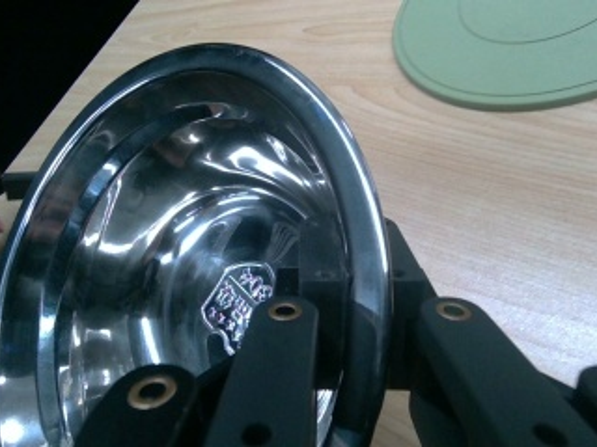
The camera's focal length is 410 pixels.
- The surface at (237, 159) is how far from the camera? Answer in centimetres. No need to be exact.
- Close to 16 centimetres.
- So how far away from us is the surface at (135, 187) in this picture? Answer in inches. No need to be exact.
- The camera is 7 inches from the surface at (135, 187).
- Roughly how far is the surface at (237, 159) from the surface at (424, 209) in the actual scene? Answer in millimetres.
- ~87 millimetres
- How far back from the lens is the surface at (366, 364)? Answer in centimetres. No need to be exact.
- Roughly 7 centimetres from the viewpoint.
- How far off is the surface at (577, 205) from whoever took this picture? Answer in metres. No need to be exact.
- Roughly 0.15 metres from the viewpoint.
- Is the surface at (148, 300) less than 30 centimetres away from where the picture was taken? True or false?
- True.
